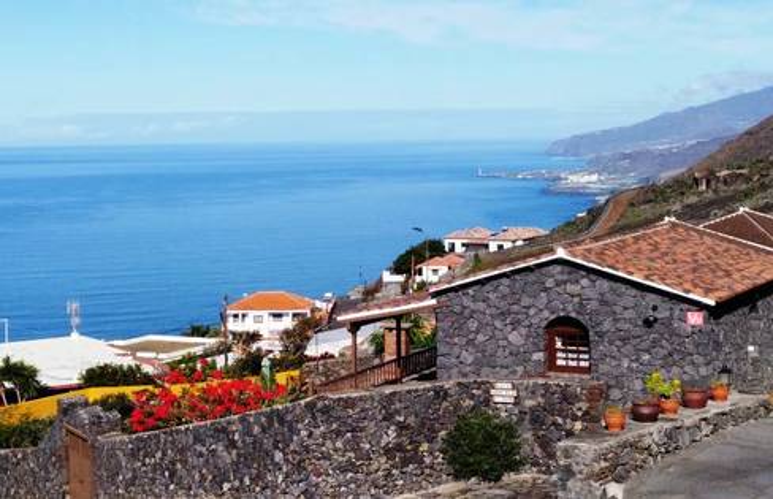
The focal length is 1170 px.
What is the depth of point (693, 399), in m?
15.664
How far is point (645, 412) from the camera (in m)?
14.609
